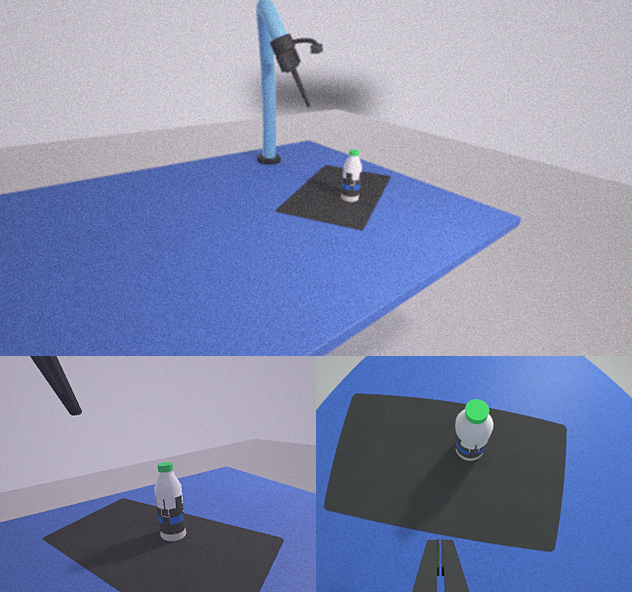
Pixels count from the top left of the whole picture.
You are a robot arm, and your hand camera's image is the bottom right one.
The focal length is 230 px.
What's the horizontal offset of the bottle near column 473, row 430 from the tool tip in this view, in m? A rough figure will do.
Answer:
Right by 0.04 metres.
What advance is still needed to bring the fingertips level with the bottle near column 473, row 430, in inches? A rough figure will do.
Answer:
7 inches.
